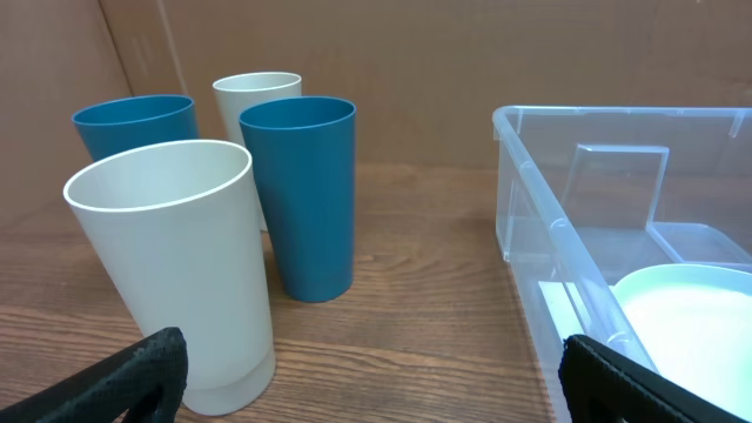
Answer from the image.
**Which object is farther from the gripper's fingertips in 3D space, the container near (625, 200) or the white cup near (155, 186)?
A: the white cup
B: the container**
B

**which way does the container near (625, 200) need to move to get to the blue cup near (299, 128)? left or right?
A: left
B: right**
A

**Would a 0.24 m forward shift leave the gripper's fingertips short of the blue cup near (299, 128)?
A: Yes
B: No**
B

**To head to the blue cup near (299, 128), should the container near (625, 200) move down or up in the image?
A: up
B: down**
A

